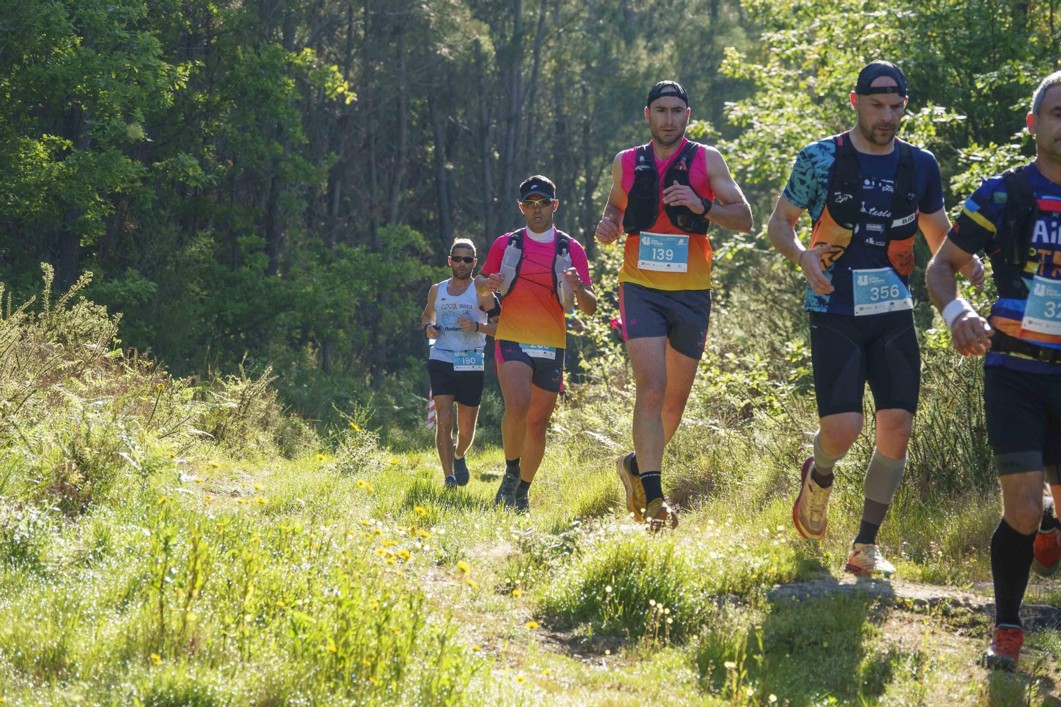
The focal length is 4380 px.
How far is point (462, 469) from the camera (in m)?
29.550
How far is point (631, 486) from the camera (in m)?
17.948
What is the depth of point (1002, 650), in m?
12.445
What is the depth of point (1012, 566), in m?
11.921
